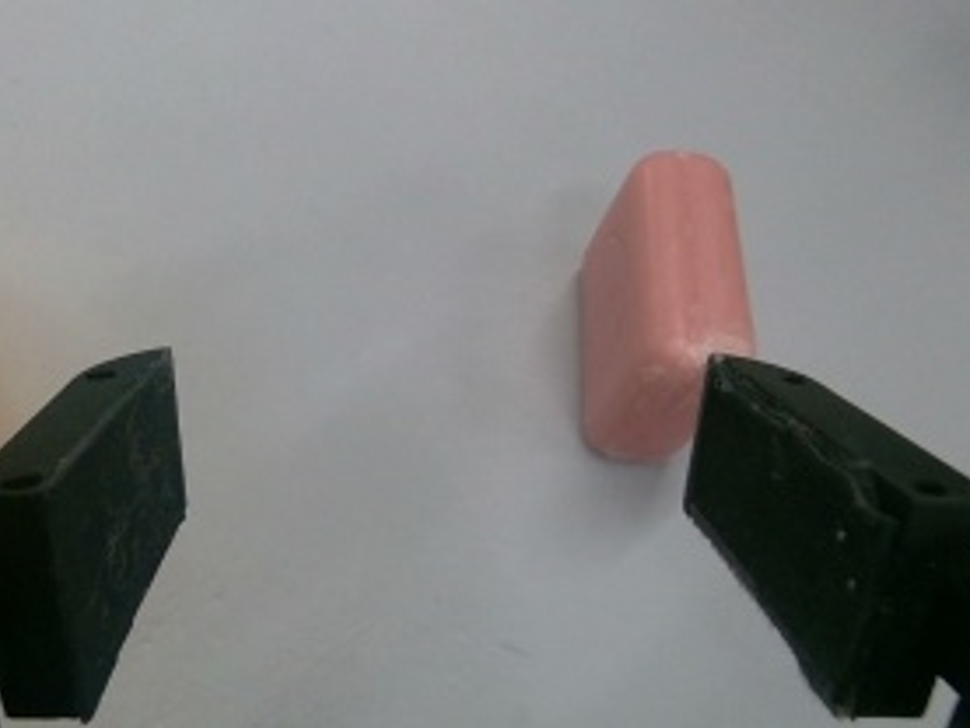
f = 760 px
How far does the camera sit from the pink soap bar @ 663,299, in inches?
Estimated at 7.5 in.
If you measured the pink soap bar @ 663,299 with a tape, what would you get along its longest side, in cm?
I make the pink soap bar @ 663,299 about 8.3 cm.
